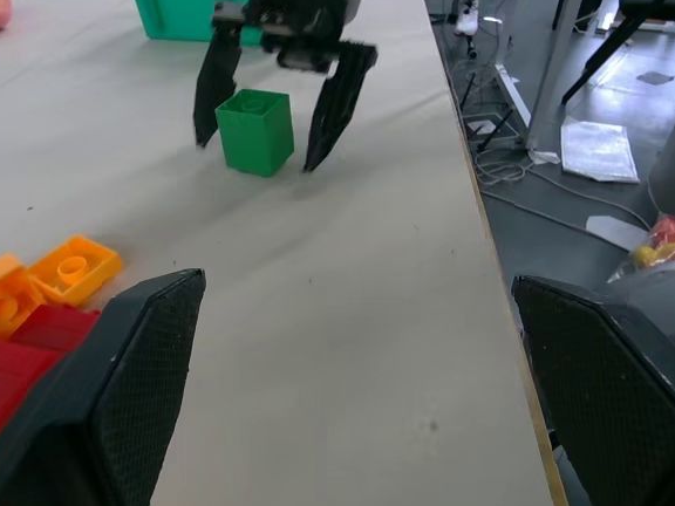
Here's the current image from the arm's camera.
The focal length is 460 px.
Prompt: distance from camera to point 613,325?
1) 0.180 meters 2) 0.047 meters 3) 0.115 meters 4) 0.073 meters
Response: 4)

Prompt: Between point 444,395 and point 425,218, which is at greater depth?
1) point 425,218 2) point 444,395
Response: 1)

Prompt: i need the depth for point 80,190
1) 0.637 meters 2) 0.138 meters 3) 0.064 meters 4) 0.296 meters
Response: 4)

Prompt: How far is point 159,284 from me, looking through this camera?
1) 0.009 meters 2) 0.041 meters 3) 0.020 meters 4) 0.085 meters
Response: 4)

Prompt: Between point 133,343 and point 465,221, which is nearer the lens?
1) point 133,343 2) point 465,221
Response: 1)

